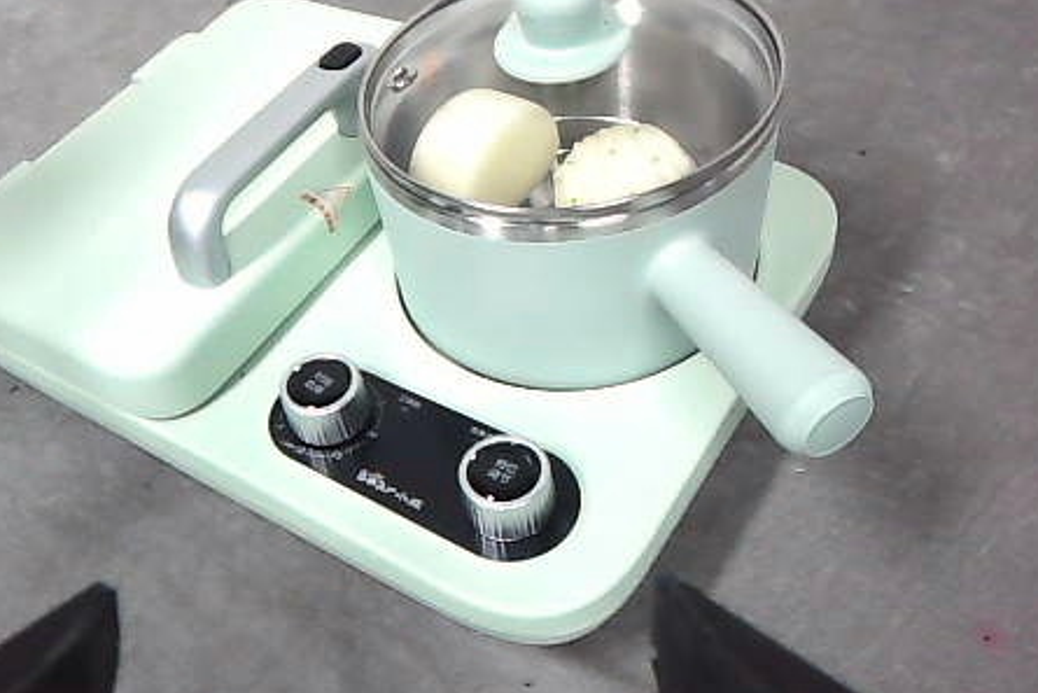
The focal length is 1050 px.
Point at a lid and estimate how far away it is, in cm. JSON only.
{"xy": [577, 40], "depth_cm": 37.3}
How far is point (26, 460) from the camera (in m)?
0.511
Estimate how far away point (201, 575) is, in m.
0.451
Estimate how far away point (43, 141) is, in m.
0.693
